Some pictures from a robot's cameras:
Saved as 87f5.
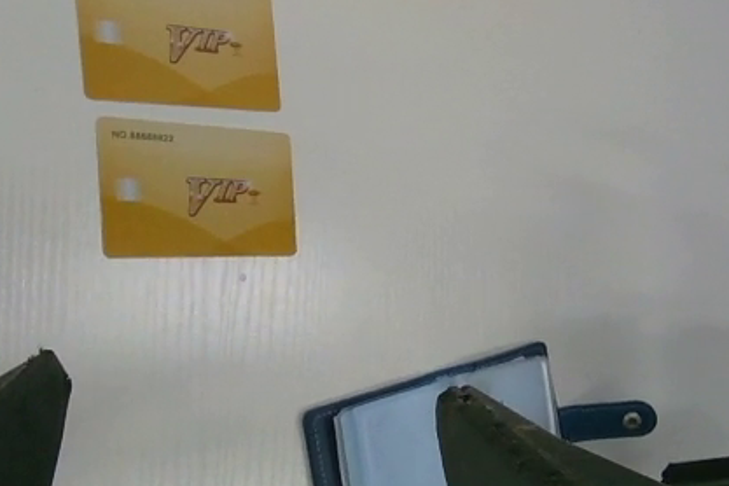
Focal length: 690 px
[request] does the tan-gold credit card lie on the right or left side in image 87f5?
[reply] left
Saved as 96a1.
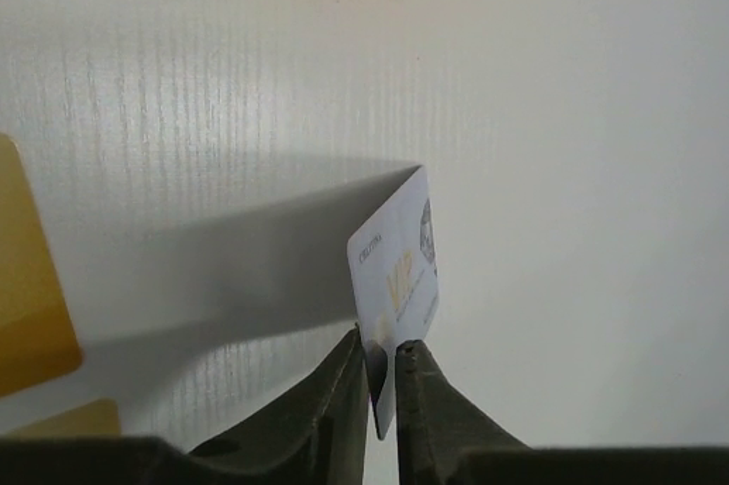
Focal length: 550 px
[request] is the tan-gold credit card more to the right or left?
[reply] left
